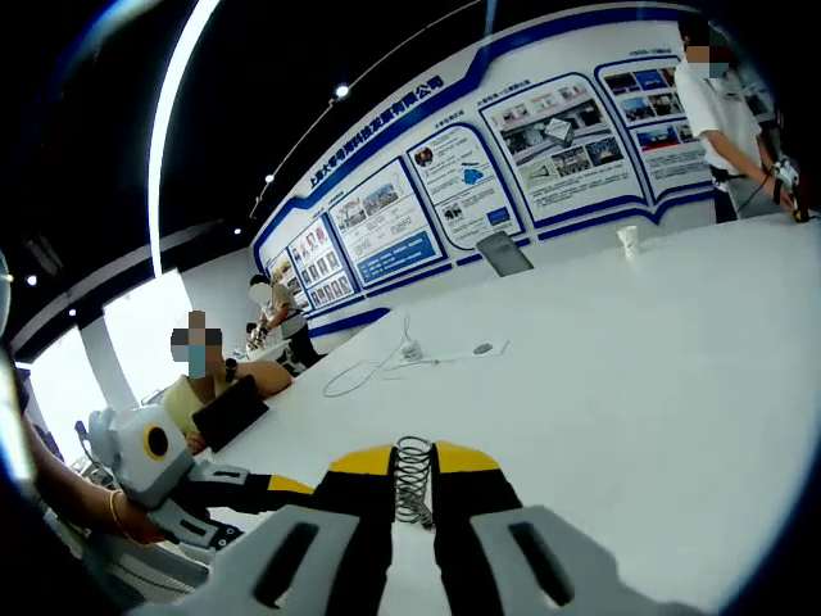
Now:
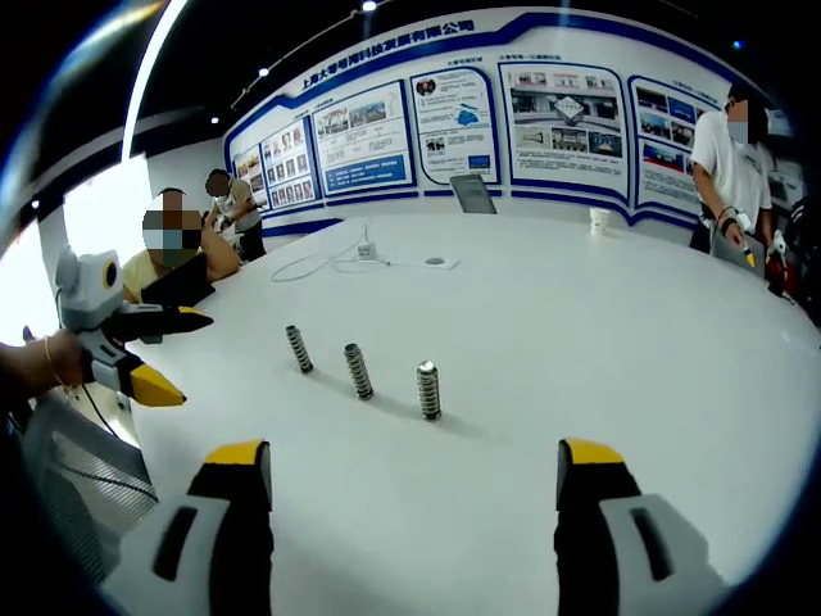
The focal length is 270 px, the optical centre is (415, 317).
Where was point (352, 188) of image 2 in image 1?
[386, 275]
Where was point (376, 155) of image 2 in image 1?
[400, 238]
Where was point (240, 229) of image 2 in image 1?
[287, 334]
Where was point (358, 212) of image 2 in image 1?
[399, 298]
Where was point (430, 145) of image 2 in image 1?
[447, 214]
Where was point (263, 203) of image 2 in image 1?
[305, 305]
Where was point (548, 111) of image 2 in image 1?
[541, 140]
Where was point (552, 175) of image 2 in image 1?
[569, 204]
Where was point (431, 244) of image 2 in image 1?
[475, 328]
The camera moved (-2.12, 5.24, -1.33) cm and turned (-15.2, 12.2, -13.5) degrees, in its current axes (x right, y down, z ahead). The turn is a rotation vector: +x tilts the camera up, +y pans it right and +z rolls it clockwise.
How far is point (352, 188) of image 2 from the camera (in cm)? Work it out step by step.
Match in image 1: (386, 275)
Lens distortion: too large to triangulate
Depth ≈ 256.9 cm
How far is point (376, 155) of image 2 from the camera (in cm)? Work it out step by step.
Match in image 1: (400, 238)
Lens distortion: too large to triangulate
Depth ≈ 224.1 cm
